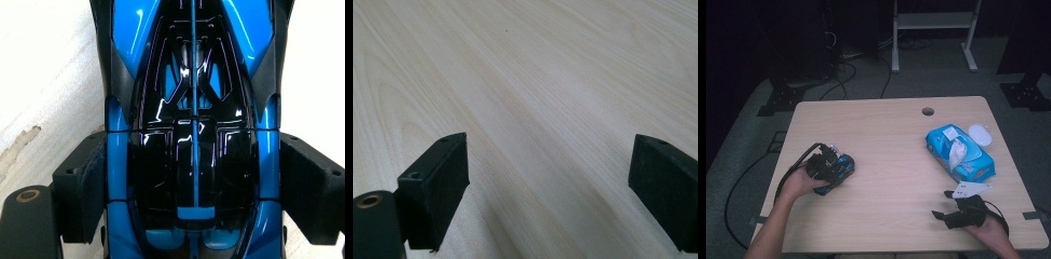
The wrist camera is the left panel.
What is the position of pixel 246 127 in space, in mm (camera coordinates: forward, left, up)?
(69, -22, 1)

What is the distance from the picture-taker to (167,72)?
0.068 m

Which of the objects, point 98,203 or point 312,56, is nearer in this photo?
point 98,203

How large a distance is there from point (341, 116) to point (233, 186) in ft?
0.240

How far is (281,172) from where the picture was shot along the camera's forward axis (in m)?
0.080

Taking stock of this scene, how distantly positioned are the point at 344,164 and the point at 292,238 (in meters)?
0.041

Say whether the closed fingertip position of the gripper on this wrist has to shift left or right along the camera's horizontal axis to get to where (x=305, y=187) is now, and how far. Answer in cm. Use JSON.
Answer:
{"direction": "right", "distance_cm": 3.1}

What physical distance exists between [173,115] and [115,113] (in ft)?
0.059

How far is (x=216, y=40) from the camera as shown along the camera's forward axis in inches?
2.66

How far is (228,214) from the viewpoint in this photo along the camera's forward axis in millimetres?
70

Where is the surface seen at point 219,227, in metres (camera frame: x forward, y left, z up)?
(0.070, -0.014, -0.029)

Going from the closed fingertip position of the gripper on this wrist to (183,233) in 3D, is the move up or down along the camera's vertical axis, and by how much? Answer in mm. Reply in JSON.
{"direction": "down", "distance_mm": 24}

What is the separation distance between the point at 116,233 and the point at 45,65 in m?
0.081

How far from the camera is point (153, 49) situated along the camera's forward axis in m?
0.068

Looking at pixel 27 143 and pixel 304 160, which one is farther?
pixel 27 143

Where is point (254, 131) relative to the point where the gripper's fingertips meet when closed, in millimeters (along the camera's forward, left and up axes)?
(-44, -16, 7)

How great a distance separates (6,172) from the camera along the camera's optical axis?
107 millimetres

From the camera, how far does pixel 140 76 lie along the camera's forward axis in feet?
0.225

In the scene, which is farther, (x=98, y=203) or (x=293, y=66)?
(x=293, y=66)

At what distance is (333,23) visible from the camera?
0.347 feet

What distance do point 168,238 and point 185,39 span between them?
0.060 metres

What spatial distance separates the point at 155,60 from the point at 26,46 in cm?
7.5

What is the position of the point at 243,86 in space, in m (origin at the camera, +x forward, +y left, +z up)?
(0.068, -0.020, 0.012)

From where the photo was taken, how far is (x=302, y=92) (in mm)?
106

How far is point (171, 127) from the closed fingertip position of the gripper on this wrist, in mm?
49
